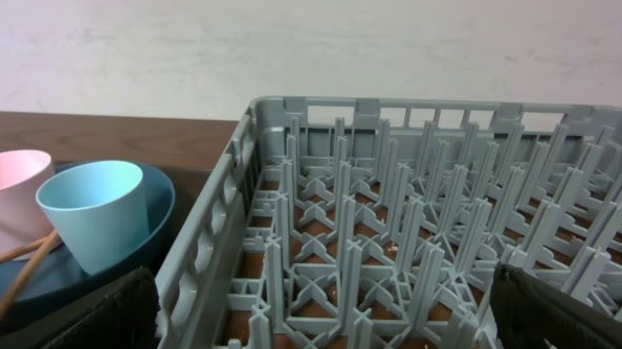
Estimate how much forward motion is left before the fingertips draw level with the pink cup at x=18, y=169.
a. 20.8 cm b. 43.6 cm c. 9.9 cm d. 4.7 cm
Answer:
a.
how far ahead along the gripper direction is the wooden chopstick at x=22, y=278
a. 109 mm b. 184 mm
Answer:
a.
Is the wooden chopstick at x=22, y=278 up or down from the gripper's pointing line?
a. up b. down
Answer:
b.
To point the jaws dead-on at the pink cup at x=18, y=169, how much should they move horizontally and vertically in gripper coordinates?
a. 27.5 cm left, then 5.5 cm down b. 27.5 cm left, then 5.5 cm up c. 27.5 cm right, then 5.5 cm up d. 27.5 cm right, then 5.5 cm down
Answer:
a.
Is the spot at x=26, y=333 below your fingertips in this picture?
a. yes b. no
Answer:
a.
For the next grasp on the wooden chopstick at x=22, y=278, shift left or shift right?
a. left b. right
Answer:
a.
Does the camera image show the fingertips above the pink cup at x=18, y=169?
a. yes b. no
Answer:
b.
